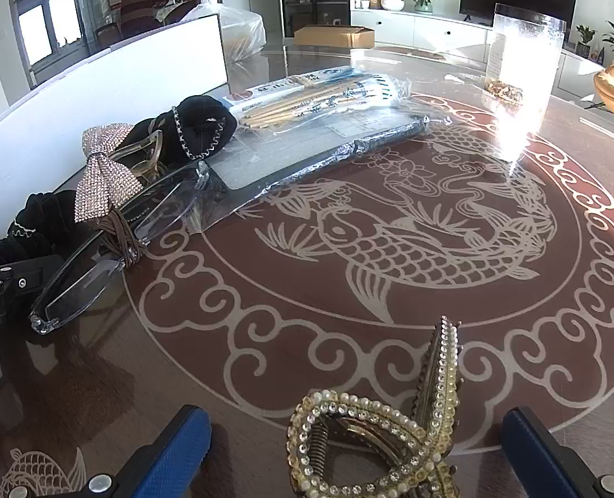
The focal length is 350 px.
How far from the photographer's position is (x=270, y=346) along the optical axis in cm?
13.1

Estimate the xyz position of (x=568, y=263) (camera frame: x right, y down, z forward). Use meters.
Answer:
(0.136, 0.002, 0.144)

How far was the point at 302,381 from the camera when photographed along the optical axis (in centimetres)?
11.8

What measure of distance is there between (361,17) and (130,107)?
309.5cm

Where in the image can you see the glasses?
(92, 287)

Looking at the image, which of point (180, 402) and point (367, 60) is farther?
point (367, 60)

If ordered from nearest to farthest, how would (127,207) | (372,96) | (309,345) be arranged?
(309,345)
(127,207)
(372,96)

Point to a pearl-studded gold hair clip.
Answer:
(403, 452)

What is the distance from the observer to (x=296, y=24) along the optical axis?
304.6 centimetres

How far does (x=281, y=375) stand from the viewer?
0.121 m

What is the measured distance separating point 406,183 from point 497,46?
27.1 centimetres

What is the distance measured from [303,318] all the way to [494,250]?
10.1 centimetres

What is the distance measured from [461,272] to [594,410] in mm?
87

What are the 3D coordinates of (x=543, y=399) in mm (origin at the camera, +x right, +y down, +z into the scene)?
(89, 54, 98)

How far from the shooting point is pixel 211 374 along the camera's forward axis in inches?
4.90

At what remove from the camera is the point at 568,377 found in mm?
102

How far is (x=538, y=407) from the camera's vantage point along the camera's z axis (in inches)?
3.78

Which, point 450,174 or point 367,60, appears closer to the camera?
point 450,174

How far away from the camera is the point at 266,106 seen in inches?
10.19

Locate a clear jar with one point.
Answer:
(521, 55)
